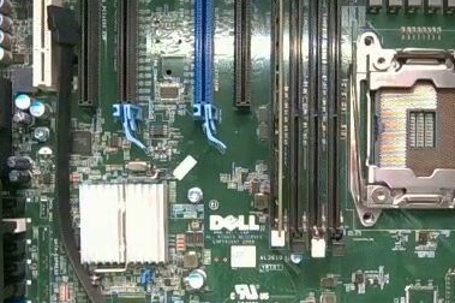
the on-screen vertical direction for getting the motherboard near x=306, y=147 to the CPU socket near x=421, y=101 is up
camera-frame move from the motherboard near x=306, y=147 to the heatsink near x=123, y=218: 9.6 centimetres left, 3.7 centimetres down and 0.7 centimetres back
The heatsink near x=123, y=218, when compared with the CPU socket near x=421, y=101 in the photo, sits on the left.
